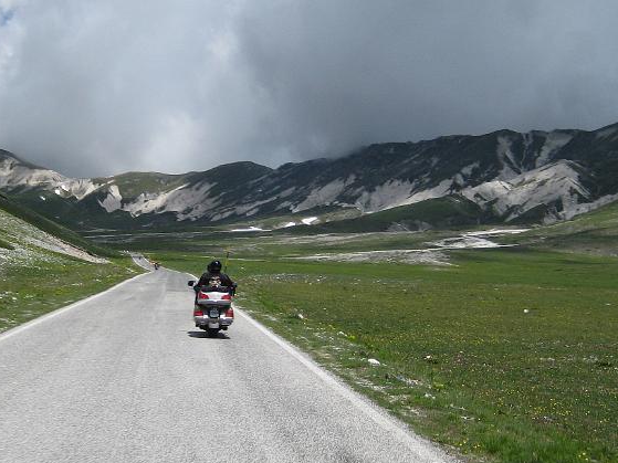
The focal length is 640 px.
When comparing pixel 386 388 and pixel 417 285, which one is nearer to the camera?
pixel 386 388

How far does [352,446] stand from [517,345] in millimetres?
17961

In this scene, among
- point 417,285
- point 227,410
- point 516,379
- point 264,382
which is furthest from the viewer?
point 417,285

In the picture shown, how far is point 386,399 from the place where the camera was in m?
12.3

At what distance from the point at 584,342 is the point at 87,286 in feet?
109

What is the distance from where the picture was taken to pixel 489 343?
989 inches

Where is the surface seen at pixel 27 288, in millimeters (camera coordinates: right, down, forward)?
(-18833, 3865, 41261)

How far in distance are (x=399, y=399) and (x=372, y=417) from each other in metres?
1.99

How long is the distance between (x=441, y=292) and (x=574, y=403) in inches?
1910

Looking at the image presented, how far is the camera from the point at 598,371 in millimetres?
19772

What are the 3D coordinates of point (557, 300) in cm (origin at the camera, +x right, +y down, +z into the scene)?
(2157, 611, 5877)

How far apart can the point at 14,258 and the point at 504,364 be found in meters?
61.8

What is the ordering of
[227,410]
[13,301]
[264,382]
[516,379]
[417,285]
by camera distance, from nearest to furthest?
[227,410]
[264,382]
[516,379]
[13,301]
[417,285]

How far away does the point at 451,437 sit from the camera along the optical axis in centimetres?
981

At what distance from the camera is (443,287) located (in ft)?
231

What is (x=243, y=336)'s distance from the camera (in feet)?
71.0

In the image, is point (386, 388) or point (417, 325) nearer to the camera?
point (386, 388)

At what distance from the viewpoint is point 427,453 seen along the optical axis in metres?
8.67

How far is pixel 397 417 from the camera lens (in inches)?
428

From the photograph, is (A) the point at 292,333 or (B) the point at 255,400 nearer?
(B) the point at 255,400

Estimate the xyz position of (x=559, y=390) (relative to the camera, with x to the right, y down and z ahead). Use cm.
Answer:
(600, 387, 1611)

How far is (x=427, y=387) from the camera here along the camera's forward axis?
1410cm

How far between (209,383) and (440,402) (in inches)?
176
